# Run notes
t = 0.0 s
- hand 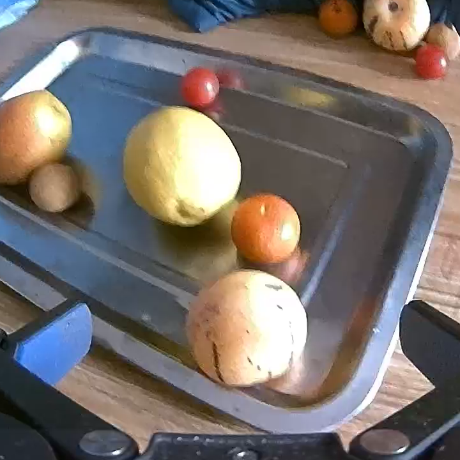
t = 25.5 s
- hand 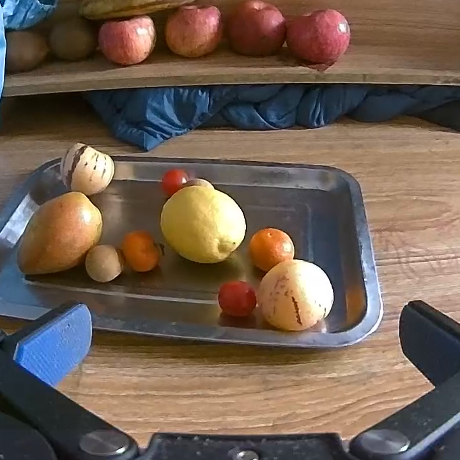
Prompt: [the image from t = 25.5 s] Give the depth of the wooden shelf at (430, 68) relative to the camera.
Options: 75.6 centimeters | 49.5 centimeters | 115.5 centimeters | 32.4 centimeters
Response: 49.5 centimeters

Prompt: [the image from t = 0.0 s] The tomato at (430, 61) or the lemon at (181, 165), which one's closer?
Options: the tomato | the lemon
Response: the lemon

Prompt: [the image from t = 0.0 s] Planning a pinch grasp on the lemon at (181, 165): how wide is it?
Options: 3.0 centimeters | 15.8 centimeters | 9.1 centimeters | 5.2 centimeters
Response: 5.2 centimeters

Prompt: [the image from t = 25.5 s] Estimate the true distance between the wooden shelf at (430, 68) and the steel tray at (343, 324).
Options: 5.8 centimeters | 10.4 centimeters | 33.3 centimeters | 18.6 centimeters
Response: 33.3 centimeters

